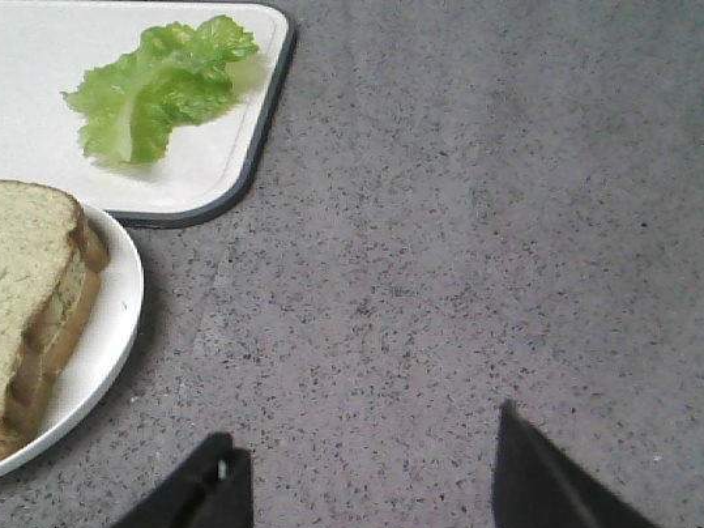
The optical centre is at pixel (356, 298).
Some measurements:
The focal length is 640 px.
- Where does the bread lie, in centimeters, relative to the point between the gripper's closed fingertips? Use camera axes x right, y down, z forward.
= -16.3, -5.1, 19.6
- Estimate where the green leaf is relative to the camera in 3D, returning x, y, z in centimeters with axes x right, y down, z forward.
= -12.3, -14.2, 42.9
